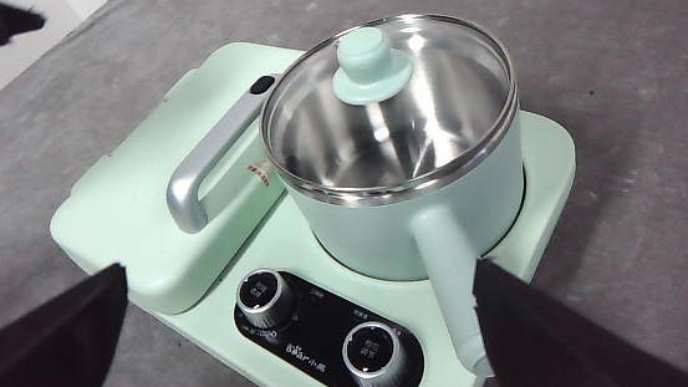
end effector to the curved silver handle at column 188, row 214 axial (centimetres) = 24.2
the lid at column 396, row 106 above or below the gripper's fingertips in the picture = above
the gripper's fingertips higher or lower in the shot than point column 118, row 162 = lower
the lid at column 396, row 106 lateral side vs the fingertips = right
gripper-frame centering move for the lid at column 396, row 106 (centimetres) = right by 5.6 and down by 2.5
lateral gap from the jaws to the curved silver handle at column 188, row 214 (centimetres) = left by 7.8
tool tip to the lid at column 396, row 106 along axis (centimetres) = 21.0
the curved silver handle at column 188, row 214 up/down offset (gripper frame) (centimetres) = down by 11.4
